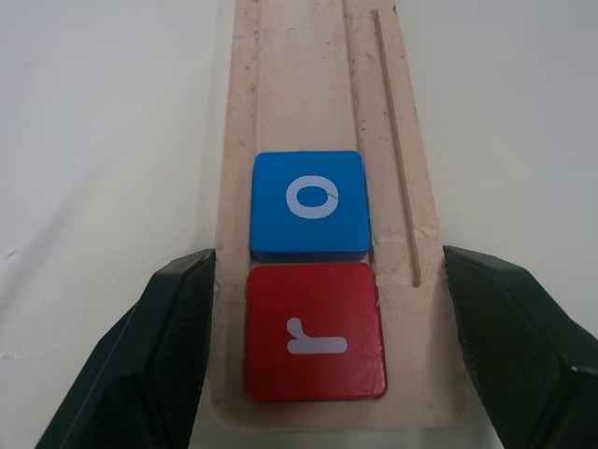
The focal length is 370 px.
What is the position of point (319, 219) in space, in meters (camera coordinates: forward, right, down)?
(0.099, 0.005, -0.002)

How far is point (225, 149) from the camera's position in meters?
0.114

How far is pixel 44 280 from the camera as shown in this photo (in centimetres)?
10.8

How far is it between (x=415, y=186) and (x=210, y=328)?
0.069 meters

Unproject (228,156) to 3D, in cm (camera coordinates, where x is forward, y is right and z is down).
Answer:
(11.3, -2.2, -2.2)

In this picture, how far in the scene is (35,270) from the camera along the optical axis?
4.27 inches

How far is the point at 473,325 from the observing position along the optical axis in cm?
8.2

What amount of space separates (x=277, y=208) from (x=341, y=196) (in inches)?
0.71

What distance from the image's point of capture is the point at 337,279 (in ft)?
0.304

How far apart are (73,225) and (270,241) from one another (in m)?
0.066

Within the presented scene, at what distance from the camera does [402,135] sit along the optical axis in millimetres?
115

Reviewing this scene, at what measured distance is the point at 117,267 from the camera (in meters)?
0.110

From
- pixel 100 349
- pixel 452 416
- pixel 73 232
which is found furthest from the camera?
pixel 73 232

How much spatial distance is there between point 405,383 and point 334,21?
0.126 m

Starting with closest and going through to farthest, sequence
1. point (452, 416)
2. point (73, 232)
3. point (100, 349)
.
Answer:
point (100, 349) < point (452, 416) < point (73, 232)

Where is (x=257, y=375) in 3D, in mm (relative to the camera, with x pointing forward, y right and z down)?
(83, -10, 33)

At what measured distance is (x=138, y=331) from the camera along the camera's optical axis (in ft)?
0.212

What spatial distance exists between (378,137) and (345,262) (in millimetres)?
44

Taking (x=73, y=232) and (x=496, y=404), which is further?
(x=73, y=232)

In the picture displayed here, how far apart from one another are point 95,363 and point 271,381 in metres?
0.037

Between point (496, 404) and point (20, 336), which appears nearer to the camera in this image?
point (496, 404)

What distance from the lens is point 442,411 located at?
84mm
